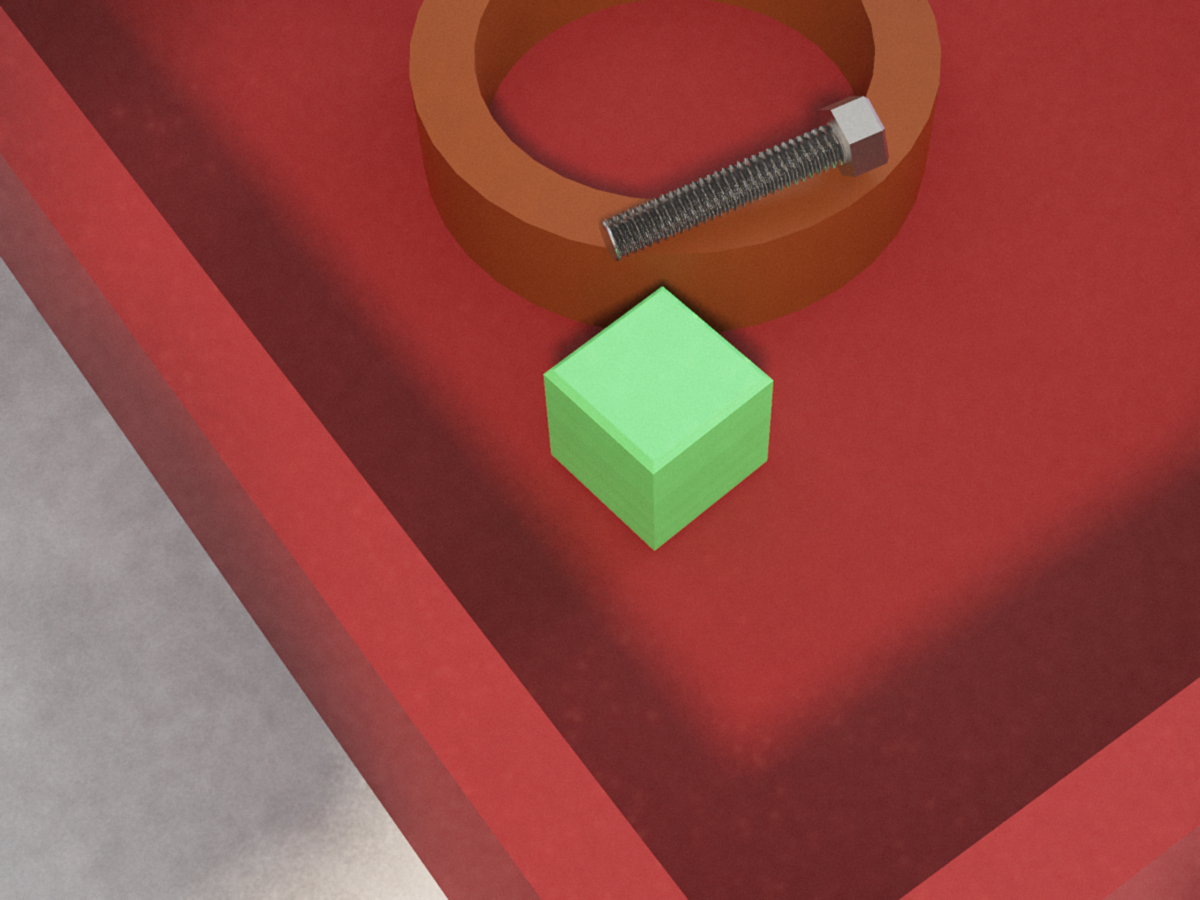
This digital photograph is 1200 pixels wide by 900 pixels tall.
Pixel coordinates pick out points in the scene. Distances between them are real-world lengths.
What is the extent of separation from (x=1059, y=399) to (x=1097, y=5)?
101mm

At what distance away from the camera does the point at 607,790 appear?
309 mm

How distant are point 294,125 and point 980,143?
5.41 inches

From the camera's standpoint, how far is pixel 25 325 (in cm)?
36.8

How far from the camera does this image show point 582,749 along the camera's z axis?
0.313 metres

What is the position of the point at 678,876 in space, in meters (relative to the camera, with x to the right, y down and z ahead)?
(0.012, 0.067, 0.301)

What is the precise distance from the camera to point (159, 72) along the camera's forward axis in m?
0.399

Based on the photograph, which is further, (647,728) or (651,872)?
(647,728)

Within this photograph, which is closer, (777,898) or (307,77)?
(777,898)

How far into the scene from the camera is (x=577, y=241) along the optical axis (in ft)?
1.116

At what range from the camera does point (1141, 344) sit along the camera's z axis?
0.354 meters

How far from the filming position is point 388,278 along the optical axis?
0.368 metres

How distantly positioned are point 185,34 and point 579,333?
0.379ft

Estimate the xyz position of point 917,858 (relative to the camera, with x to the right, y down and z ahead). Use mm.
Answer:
(50, 64, 301)

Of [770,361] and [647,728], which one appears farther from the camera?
[770,361]

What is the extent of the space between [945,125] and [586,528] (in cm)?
11.6

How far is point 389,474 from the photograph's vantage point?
1.126 feet
